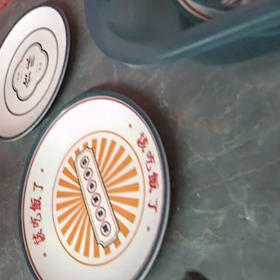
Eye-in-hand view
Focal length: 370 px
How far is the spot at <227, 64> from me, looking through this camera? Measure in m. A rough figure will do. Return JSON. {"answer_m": 0.32}
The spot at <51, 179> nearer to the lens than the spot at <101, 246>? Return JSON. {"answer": false}
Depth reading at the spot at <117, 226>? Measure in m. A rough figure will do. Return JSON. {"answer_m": 0.33}
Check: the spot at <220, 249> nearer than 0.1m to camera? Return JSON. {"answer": false}
